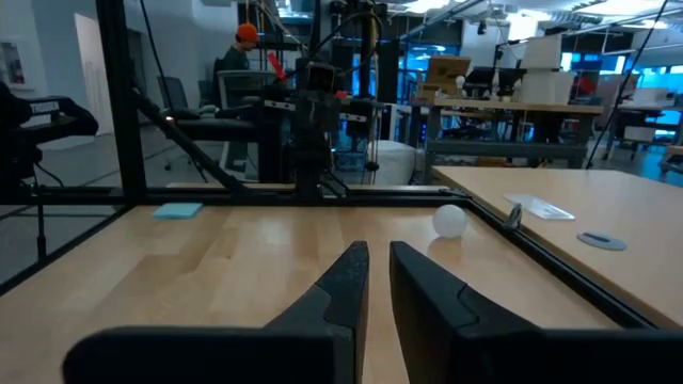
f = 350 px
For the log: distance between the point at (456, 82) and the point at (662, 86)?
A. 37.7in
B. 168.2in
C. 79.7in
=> B
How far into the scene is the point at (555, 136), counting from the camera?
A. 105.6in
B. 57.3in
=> A
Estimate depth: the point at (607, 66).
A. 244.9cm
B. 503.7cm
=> B
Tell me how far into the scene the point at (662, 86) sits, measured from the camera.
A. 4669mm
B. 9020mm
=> A
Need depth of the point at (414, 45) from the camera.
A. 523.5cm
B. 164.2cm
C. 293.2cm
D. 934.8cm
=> A
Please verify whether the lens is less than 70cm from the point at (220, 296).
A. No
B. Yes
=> B
